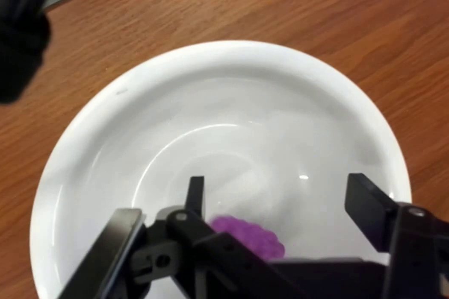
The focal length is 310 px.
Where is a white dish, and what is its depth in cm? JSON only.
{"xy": [234, 111], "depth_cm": 20.9}
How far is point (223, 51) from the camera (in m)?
0.15
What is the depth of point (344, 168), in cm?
20.7
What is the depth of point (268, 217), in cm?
24.9
